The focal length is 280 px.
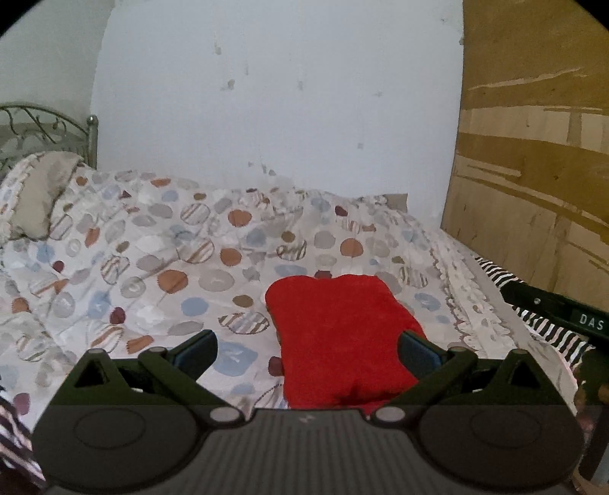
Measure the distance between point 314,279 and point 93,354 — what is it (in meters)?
0.407

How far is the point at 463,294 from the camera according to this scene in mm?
616

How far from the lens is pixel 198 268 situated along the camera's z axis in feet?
1.814

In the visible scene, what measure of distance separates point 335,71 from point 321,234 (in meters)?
1.168

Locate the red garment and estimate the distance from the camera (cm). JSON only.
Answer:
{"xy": [343, 335], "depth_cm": 33.1}

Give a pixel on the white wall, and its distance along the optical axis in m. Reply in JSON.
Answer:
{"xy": [274, 95], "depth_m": 1.356}

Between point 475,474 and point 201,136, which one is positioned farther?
point 201,136

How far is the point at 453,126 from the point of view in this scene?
1.437m

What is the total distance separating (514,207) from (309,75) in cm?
125.6

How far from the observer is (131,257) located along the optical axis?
502 millimetres

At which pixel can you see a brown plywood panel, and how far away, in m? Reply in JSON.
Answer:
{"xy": [533, 152], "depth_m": 0.844}

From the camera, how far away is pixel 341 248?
27.56 inches

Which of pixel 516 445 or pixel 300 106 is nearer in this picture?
pixel 516 445

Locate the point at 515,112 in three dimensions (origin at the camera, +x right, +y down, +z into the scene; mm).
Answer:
(972, -711, 914)

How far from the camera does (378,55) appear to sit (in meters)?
1.268

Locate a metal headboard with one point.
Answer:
(46, 130)

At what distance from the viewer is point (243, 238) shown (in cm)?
65.8

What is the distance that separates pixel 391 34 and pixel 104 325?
1.882 metres

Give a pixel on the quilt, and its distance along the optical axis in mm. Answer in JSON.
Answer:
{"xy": [152, 248], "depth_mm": 535}

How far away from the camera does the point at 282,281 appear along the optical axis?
469mm

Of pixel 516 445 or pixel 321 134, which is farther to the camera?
pixel 321 134

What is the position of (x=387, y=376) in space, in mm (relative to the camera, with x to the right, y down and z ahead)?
(84, 119, 277)

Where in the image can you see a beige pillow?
(38, 198)
